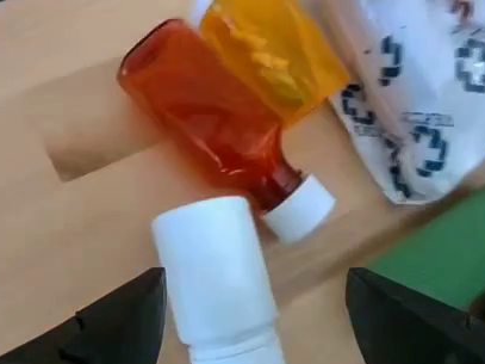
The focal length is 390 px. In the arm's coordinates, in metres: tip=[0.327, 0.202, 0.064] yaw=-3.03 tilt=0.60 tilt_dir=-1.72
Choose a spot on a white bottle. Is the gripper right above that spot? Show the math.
White bottle: at (218, 292)
Spot straight below the gripper: (227, 288)
Offset right in the picture: about -0.003 m
Offset up in the picture: about -0.002 m
Picture right, in the arm's axes = (cos(yaw), sin(yaw)) = (cos(-3.03), sin(-3.03)) = (-0.994, -0.111)
Picture up, in the arm's axes = (-sin(yaw), cos(yaw)) = (0.111, -0.994)
Move = offset right * picture right + offset up * picture up = -0.003 * (-0.994, -0.111) + (-0.002) * (0.111, -0.994) = (0.003, 0.002) m
Target = tip + move = (0.327, 0.202) + (0.003, 0.002) = (0.330, 0.204) m
Length of the move = sqrt(0.003^2 + 0.002^2) = 0.004 m
Lined up (within 0.02 m)? 0.004 < 0.02, so yes
